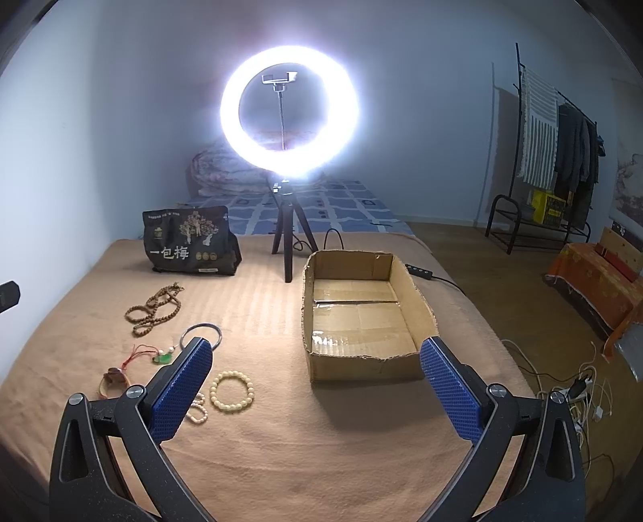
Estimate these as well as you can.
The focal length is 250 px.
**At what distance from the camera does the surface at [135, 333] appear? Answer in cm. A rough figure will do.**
Around 33 cm.

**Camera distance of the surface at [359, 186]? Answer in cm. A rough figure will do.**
Roughly 145 cm from the viewpoint.

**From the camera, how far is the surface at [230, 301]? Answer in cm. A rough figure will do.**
Close to 43 cm.

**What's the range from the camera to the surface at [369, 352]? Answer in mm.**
Looks like 324 mm.

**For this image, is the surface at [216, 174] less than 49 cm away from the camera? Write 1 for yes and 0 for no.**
0

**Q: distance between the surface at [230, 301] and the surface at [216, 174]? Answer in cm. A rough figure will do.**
They're about 96 cm apart.

